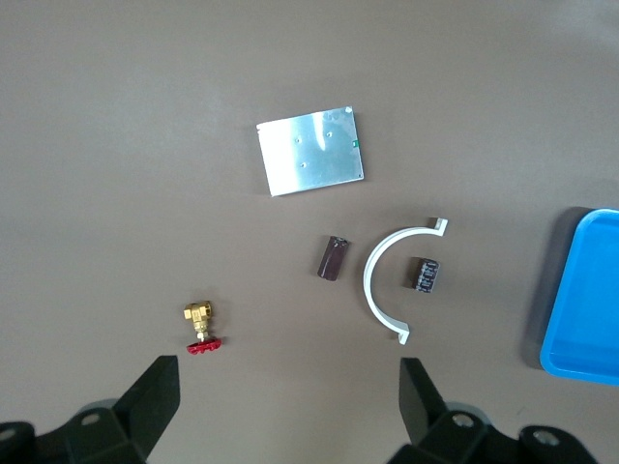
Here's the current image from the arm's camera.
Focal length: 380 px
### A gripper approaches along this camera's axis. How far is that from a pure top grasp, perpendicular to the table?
9°

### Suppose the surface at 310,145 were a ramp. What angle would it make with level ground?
2°

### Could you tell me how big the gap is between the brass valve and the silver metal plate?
20 centimeters

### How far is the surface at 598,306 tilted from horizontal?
0°

